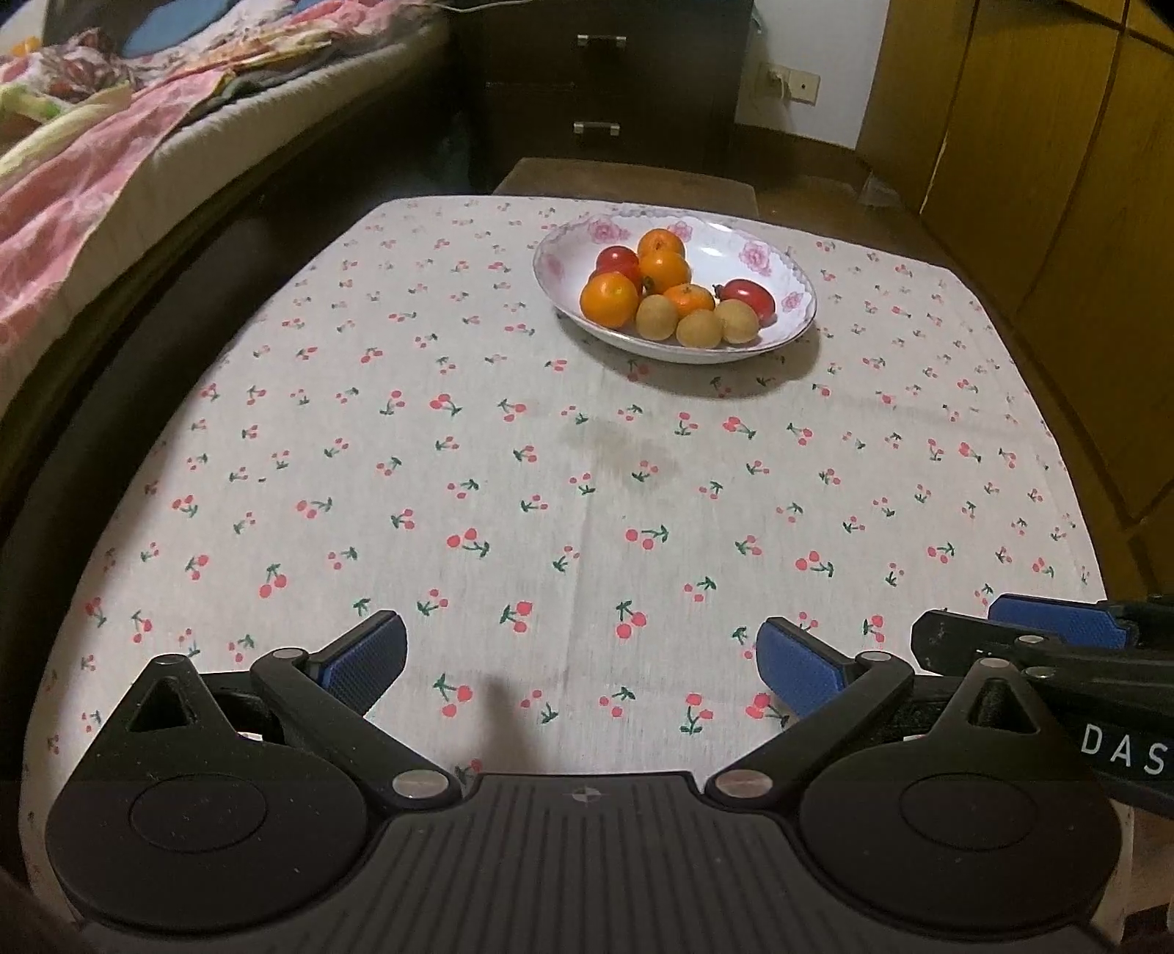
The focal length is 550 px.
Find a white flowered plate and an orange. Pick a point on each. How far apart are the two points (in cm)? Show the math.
White flowered plate: pixel (719, 253), depth ≈ 38.6 cm
Orange: pixel (609, 299), depth ≈ 30.2 cm
Gap in the image plane ≈ 11.6 cm
Depth gap = 38.6 - 30.2 = 8.4 cm
Straight-line distance = sqrt(gap in the image plane^2 + depth gap^2) = sqrt(11.6^2 + 8.4^2) = 14.3 cm
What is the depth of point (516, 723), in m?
0.197
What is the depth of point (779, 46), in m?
1.016
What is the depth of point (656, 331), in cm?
31.2
